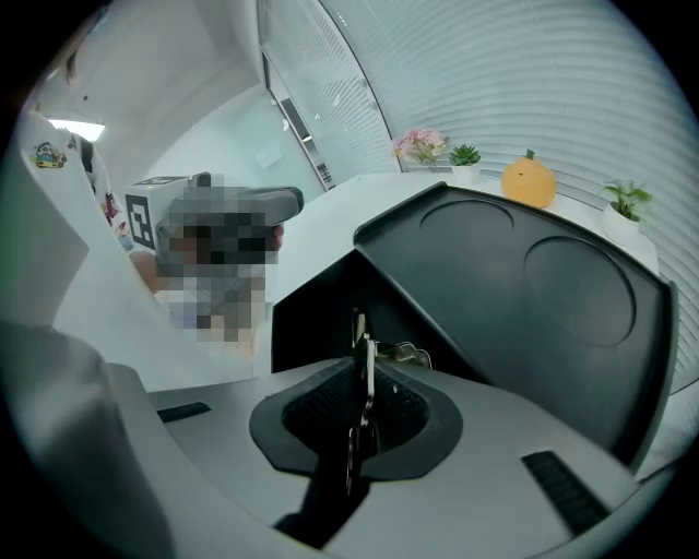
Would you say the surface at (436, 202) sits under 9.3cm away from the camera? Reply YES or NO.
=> NO
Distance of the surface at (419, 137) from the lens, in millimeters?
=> 357mm
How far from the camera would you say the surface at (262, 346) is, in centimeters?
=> 24.3cm
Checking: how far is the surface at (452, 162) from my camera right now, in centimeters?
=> 30.5cm
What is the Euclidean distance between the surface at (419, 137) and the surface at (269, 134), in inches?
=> 97.2in
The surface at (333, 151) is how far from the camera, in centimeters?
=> 107.3cm
